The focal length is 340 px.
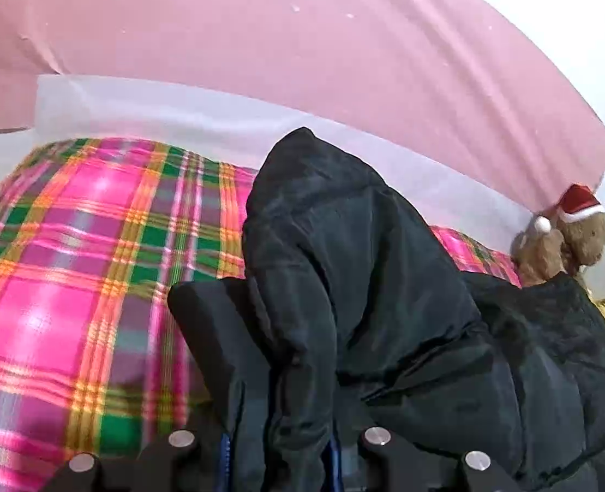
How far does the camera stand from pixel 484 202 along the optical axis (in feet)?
2.894

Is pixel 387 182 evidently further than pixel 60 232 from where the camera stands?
Yes

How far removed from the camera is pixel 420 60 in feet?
2.083

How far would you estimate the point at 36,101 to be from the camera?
504mm

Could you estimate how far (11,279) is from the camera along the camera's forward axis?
0.838 feet

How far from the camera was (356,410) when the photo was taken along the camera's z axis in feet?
0.255

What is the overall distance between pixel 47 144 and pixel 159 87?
265mm

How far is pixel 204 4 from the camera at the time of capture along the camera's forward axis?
501mm

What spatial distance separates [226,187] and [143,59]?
0.323 m

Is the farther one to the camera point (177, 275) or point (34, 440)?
point (177, 275)

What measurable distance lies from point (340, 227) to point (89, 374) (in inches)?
9.88

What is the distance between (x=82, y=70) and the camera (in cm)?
50.7

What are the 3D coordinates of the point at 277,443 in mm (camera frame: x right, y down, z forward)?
(-5, 45, 67)

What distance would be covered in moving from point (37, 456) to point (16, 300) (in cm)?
16.6

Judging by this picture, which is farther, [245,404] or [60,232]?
[60,232]

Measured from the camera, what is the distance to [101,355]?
0.816 feet

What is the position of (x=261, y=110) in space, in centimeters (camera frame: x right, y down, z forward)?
(-8.0, -28.1, 64.8)
